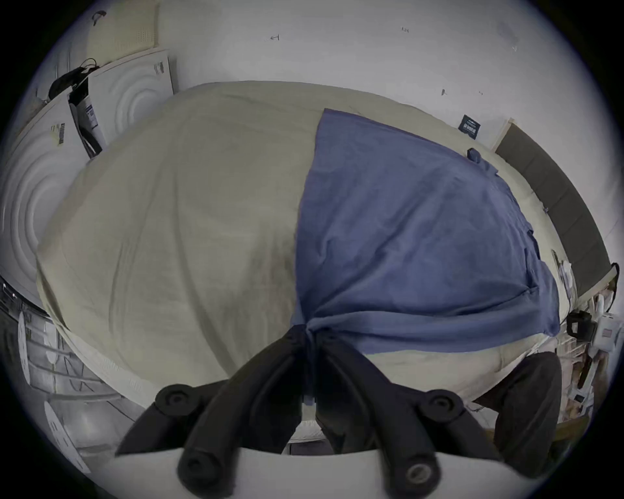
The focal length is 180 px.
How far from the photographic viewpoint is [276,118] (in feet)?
1.002

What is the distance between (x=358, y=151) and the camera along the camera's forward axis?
10.20 inches

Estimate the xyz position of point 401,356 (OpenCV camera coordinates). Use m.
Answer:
(0.074, 0.089, 0.126)

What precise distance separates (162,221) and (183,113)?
0.447 metres

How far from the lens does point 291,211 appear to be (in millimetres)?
184

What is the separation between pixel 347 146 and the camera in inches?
10.39

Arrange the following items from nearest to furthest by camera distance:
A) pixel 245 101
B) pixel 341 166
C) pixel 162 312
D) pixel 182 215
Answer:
pixel 162 312, pixel 182 215, pixel 341 166, pixel 245 101

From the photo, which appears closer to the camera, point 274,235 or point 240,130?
point 274,235

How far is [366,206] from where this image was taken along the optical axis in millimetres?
196

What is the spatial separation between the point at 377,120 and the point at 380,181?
0.302m

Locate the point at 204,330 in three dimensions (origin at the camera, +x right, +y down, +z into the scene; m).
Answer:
(-0.083, 0.062, 0.117)

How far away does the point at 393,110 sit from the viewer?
0.517 meters

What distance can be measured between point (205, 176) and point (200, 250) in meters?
0.115

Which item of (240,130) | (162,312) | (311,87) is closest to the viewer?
(162,312)

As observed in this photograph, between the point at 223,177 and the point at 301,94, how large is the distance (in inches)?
19.37

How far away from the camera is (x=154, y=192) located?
0.181m

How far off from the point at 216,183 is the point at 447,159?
1.401 feet

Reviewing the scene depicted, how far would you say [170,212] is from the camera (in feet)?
0.550

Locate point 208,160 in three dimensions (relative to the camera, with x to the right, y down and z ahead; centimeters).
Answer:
(-14.9, -12.8, 21.8)

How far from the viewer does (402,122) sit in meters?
0.421

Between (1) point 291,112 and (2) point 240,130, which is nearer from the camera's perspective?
(2) point 240,130

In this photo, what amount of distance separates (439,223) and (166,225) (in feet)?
1.052

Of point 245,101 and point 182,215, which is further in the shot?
point 245,101
